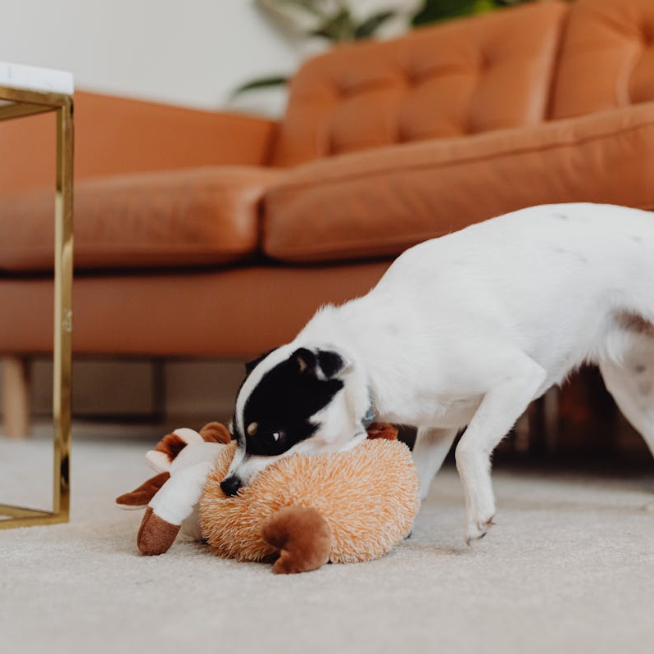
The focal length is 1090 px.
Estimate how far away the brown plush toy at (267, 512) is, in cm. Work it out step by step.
Edges: (115, 501), (419, 505)
Real size ≈ 33.0 cm
Size in pixels = √((419 - 115)² + (505 - 501)²) = 304 px
Depth = focal length × real size / size in pixels = 1090 × 33.0 / 304 = 118.3 cm
